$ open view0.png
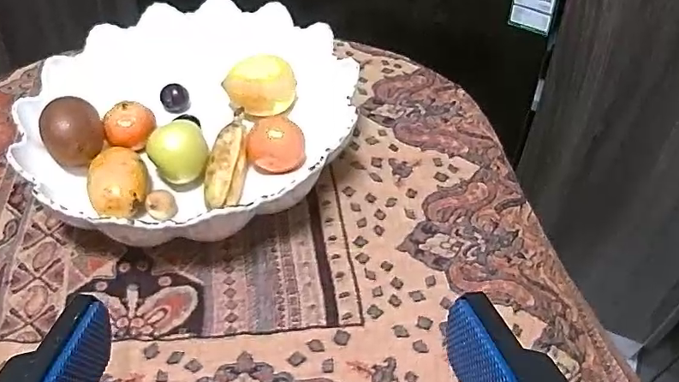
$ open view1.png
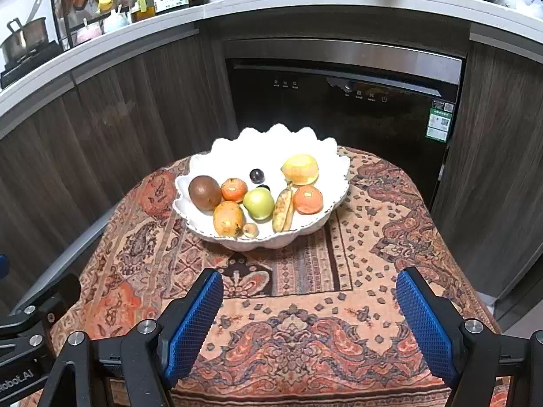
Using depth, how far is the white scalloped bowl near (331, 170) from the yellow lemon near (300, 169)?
Approximately 5.1 centimeters.
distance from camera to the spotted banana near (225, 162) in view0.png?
Roughly 39.2 centimeters from the viewpoint.
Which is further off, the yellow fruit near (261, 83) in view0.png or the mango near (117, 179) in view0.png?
It's the yellow fruit.
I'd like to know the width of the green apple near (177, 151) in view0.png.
I'd say 4.2 centimeters.
